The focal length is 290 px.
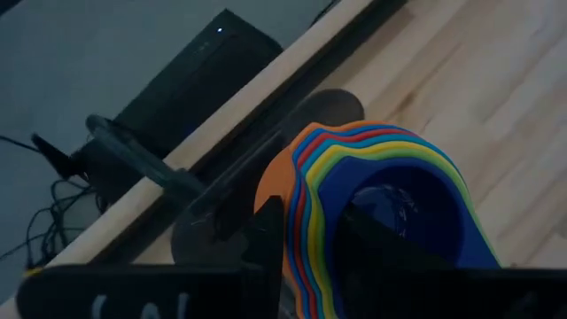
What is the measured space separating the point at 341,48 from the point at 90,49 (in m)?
1.16

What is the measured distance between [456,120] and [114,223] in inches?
11.90

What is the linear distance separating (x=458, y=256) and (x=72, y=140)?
4.070 ft

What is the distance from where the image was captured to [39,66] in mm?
1030

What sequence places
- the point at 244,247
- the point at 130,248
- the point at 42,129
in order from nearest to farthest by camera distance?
the point at 244,247, the point at 130,248, the point at 42,129

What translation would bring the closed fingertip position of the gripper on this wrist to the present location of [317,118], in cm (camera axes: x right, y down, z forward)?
(0.9, -4.6, 6.4)

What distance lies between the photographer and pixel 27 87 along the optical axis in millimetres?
1020

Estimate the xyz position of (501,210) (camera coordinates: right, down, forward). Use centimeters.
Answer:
(19.9, 4.4, 26.0)

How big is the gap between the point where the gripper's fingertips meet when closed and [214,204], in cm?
7.4

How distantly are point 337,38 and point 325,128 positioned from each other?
0.17 meters

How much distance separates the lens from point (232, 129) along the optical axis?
0.23 m

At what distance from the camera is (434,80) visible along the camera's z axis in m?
0.26

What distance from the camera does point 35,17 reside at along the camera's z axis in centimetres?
104.4

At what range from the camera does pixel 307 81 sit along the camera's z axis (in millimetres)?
244

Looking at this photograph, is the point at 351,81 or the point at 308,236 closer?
the point at 308,236

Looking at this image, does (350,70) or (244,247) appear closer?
(244,247)

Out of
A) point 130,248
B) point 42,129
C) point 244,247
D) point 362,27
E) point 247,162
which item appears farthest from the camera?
point 42,129

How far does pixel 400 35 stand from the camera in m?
0.27

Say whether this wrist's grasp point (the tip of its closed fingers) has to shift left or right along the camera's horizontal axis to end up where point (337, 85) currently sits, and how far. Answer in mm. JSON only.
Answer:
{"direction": "right", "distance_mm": 36}

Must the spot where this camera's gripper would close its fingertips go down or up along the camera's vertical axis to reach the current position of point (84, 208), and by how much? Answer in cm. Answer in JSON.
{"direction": "down", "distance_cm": 14.0}

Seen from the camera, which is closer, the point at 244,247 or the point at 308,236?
the point at 244,247

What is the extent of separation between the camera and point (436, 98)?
0.863 feet

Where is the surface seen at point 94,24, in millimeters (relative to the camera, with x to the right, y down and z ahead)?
(-716, -518, 1063)

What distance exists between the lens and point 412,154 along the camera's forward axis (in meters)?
0.10

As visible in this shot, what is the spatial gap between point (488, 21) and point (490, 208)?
18.0 centimetres

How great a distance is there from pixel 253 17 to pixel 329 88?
902mm

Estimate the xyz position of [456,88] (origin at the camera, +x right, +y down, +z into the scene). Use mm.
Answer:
(160, -70, 266)
